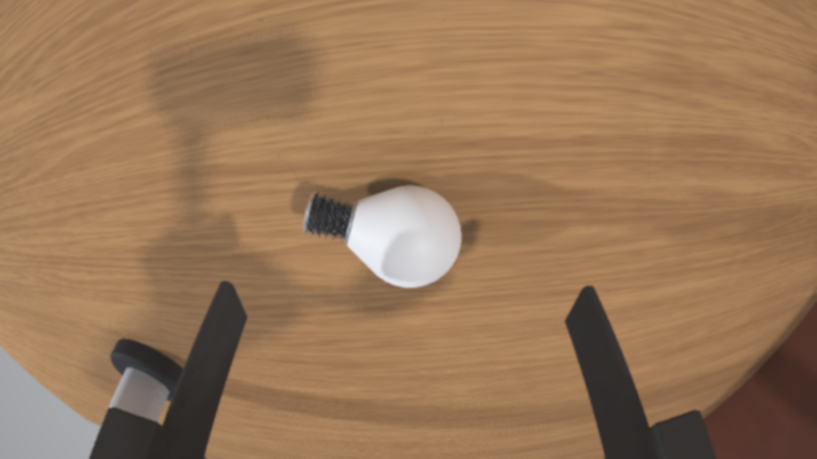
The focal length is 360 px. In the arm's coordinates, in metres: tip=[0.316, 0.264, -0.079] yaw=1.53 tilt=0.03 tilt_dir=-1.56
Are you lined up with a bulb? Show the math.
Bulb: at (392, 232)
Going straight down, the gripper lands at: (410, 259)
Error right in the picture ~ -0.006 m
Error up in the picture ~ 0.007 m
Picture right, in the arm's axes = (cos(yaw), sin(yaw)) = (cos(1.53), sin(1.53)) = (0.041, 0.999)
Picture up, in the arm's axes = (-sin(yaw), cos(yaw)) = (-0.999, 0.041)
Move = error right * picture right + error up * picture up = -0.006 * (0.041, 0.999) + 0.007 * (-0.999, 0.041) = (-0.007, -0.006) m
New position = tip + move = (0.316, 0.264) + (-0.007, -0.006) = (0.309, 0.258) m
Length of the move = sqrt((-0.007)**2 + (-0.006)**2) = 0.009 m
Lined up (within 0.02 m)? 0.009 < 0.02, so yes
